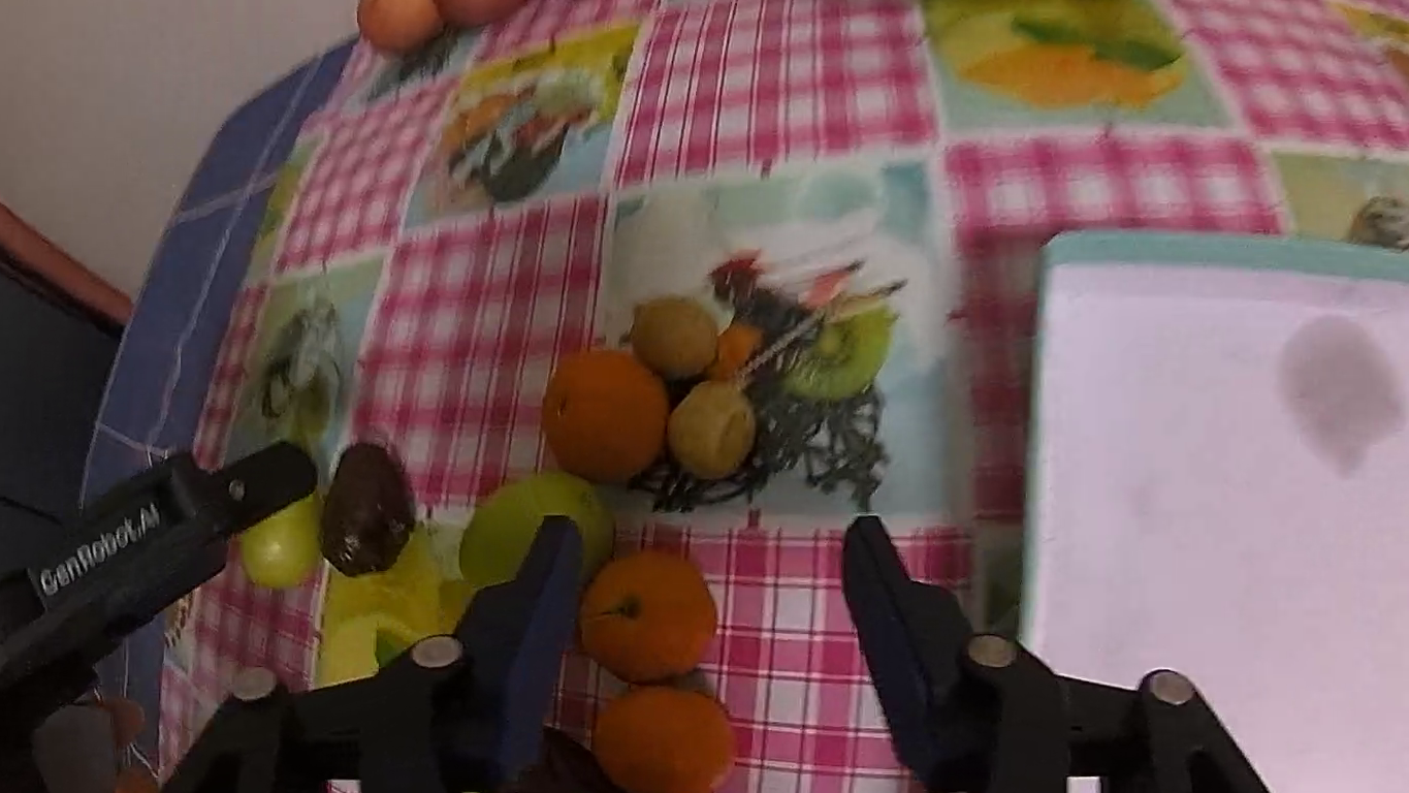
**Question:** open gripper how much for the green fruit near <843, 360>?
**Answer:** 2.1 centimetres

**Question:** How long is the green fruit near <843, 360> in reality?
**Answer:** 3.5 centimetres

